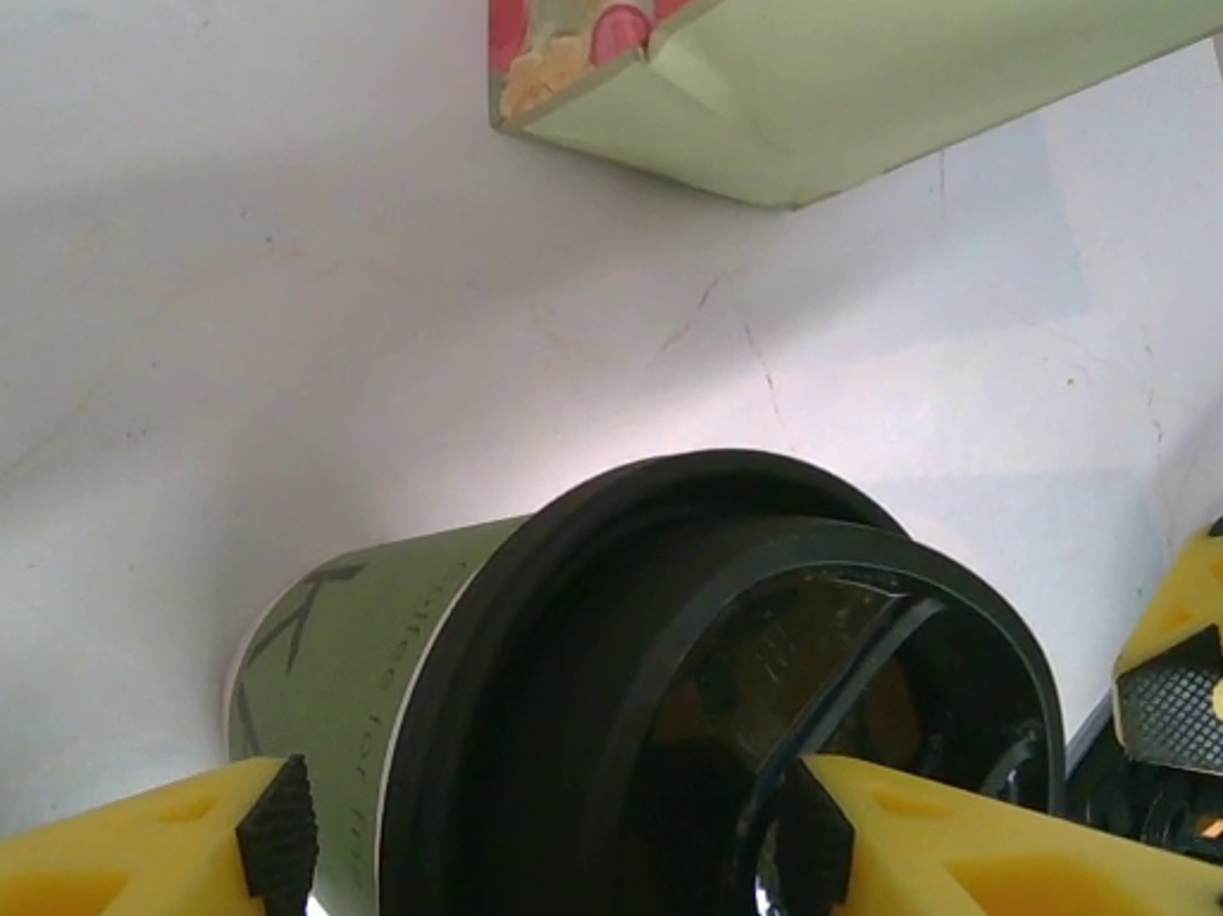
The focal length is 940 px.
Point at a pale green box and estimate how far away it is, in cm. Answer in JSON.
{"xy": [885, 27], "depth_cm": 18.2}
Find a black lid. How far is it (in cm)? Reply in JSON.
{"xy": [575, 766], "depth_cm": 8.6}
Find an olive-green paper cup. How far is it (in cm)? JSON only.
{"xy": [356, 642], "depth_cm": 12.8}
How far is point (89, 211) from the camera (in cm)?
18.0
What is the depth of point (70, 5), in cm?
18.1
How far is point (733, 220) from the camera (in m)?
0.284
